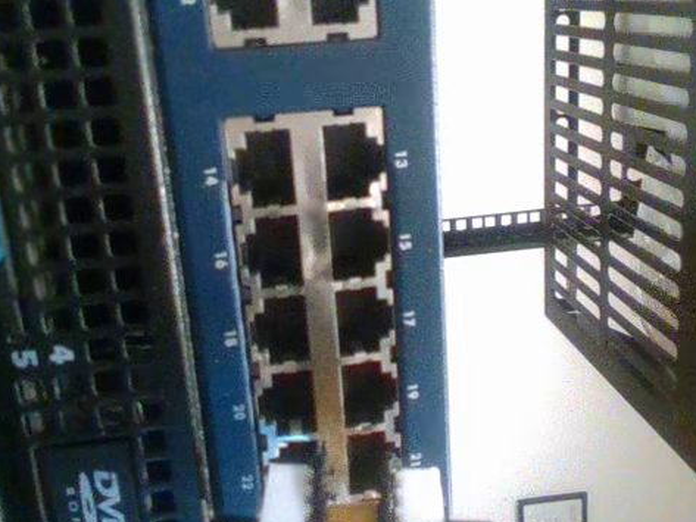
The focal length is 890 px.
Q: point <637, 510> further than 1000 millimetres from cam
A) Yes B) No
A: A
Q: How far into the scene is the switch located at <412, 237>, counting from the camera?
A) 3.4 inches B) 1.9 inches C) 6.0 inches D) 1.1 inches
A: C
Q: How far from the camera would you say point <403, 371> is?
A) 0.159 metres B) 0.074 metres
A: A
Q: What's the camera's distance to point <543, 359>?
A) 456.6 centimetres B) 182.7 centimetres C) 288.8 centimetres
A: C
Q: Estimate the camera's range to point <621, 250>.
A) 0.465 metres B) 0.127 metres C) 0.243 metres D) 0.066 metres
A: A
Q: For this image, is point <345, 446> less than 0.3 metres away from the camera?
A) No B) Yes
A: B
